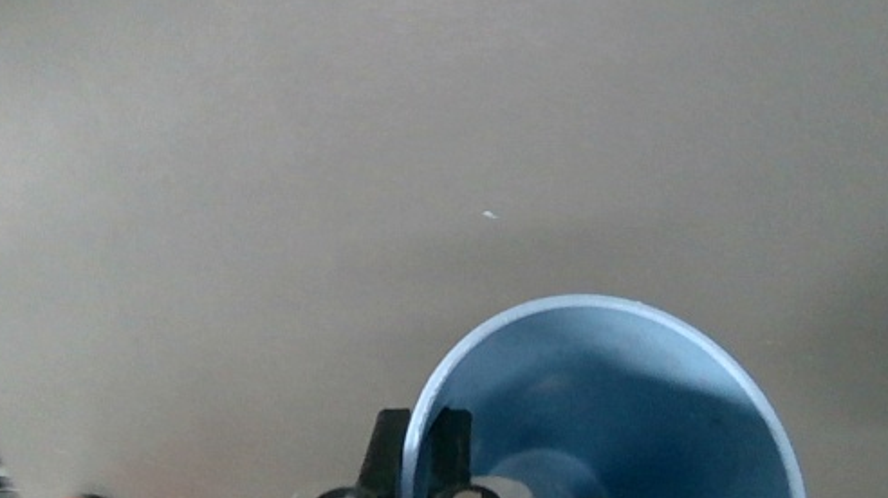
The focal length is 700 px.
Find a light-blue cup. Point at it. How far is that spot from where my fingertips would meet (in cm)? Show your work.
Where the fingertips would meet: pixel (425, 481), depth ≈ 16.4 cm
Light-blue cup: pixel (598, 397), depth ≈ 18.8 cm
Forward = object depth - fingertip depth = 18.8 - 16.4 = 2.4 cm
Right of the fingertips ≈ 4.5 cm
Down from the fingertips ≈ -1.4 cm
Straight-line distance = √(forward² + right² + down²) = √(2.4² + 4.5² + (-1.4)²) = 5.3 cm
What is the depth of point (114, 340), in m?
0.71
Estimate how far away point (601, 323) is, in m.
0.16
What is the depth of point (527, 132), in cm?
40.6
